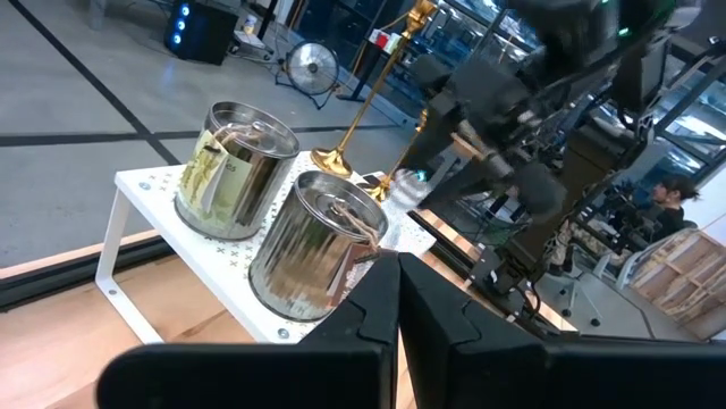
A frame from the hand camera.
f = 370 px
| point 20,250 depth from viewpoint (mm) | 1317 |
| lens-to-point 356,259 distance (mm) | 265 |
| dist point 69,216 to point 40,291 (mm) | 1553 |
